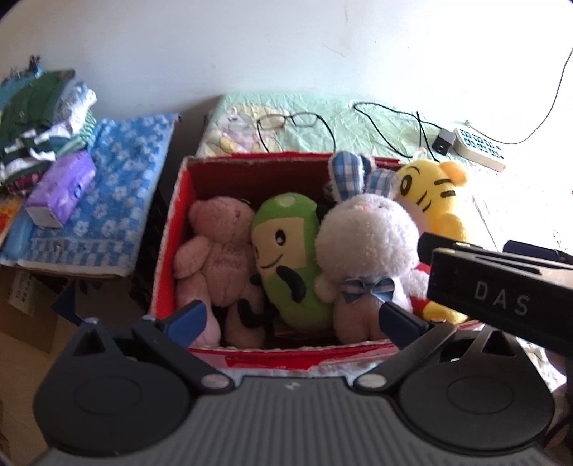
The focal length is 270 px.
From this vantage point, how far off is the surface at (x=317, y=84), in inches?

23.0 inches

Can you tell me whether the surface at (x=150, y=121) or the surface at (x=373, y=323) is closer to the camera?

the surface at (x=373, y=323)

Estimate depth: the surface at (x=477, y=275). (in inches)

2.8 inches

Is the surface at (x=367, y=290) nearer to the point the photo was taken from than the surface at (x=92, y=105)?

yep

Tell me how far into the scene the surface at (x=417, y=110) sits, measured from the camera. (in inches)

24.8 inches

How far do you reckon the surface at (x=477, y=275) is from the surface at (x=373, y=323), in inches?

5.3 inches

